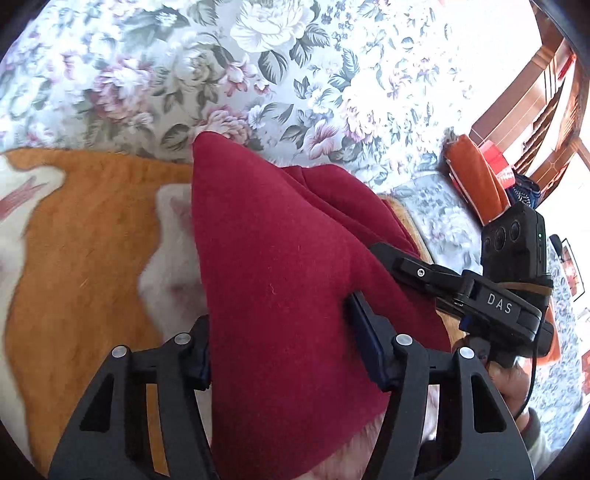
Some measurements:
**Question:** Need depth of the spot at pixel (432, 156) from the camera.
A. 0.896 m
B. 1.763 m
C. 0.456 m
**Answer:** C

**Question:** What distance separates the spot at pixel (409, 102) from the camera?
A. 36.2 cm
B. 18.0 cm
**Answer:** A

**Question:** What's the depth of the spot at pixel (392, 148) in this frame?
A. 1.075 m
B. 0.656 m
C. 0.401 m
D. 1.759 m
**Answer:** C

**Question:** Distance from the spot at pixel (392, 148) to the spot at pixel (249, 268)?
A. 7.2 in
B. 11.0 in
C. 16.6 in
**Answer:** C

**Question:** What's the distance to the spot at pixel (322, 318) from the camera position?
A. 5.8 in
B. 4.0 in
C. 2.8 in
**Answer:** B

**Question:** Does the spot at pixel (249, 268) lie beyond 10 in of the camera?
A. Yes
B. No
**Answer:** B

